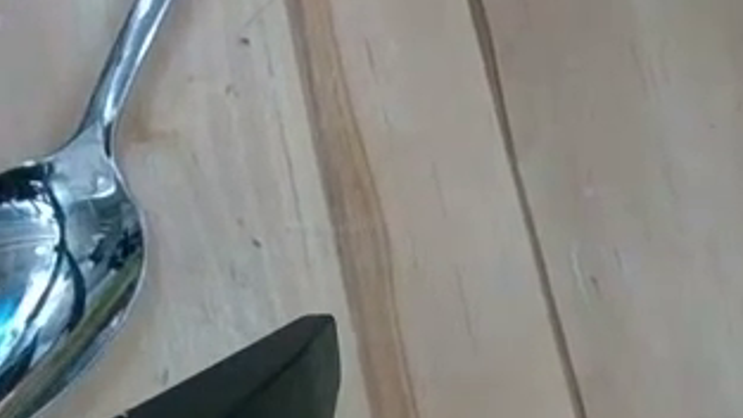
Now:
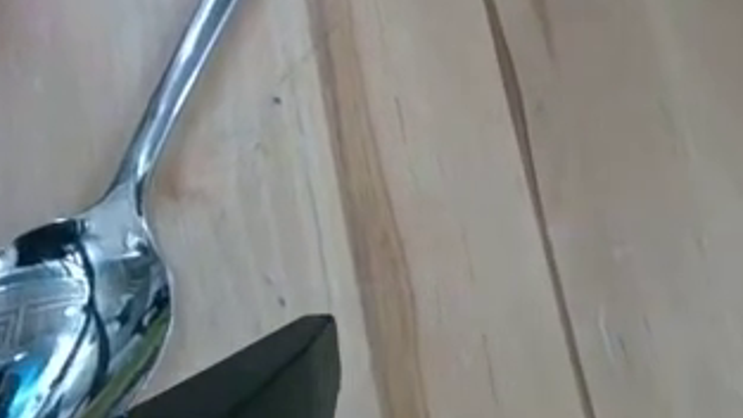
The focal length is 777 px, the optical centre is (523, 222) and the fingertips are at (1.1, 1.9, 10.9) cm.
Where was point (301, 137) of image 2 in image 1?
[271, 78]
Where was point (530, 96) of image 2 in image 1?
[500, 36]
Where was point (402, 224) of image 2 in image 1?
[374, 165]
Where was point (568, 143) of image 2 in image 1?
[538, 83]
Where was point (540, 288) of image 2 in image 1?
[512, 227]
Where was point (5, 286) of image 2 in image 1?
out of view
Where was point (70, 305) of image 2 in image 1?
[40, 244]
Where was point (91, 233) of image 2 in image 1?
[59, 174]
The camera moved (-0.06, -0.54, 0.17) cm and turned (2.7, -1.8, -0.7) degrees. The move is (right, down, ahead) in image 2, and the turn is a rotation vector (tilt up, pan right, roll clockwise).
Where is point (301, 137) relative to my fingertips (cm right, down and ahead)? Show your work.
Same point in image 1: (271, 78)
Lens distortion: small
Corrected for the turn = (271, 78) rotated by (-2.7, 1.8, 0.7) degrees = (301, 114)
Parallax in y = 114 - 137 = -23 px
Pixels from centre = 114 - 222 = -108 px
Depth = (focal length * move down - pixels from centre * move ahead) / parallax = (777 * (-0.54) - (-108) * 0.17) / (-23) = (-419.58 - (-18.36)) / (-23) = -401.22 / (-23) = 17.4 cm
Right of the camera = (x - centre x) * depth / focal length = (301 - 523) * 17.4 / 777 = -5.0 cm
Down from the camera = (y - centre y) * depth / focal length = (137 - 222) * 17.4 / 777 = -1.9 cm
From the fingertips = (right, down, depth) - fingertips = (-5.0, -1.9, 17.4) - (1.1, 1.9, 10.9) = (-6.1, -3.8, 6.5) cm
Between the fingers? no
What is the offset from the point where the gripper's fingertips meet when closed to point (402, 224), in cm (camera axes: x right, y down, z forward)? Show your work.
Same point in image 1: (374, 165)
Lens distortion: small
Corrected for the turn = (374, 165) rotated by (-2.7, 1.8, 0.7) degrees = (400, 200)
Parallax in y = 200 - 224 = -24 px
Pixels from centre = 200 - 222 = -22 px
Depth = (focal length * move down - pixels from centre * move ahead) / parallax = (777 * (-0.54) - (-22) * 0.17) / (-24) = (-419.58 - (-3.74)) / (-24) = -415.84 / (-24) = 17.3 cm
Right of the camera = (x - centre x) * depth / focal length = (402 - 523) * 17.3 / 777 = -2.7 cm
Down from the camera = (y - centre y) * depth / focal length = (224 - 222) * 17.3 / 777 = 0.0 cm
From the fingertips = (right, down, depth) - fingertips = (-2.7, 0.0, 17.3) - (1.1, 1.9, 10.9) = (-3.8, -1.9, 6.4) cm
Between the fingers? no
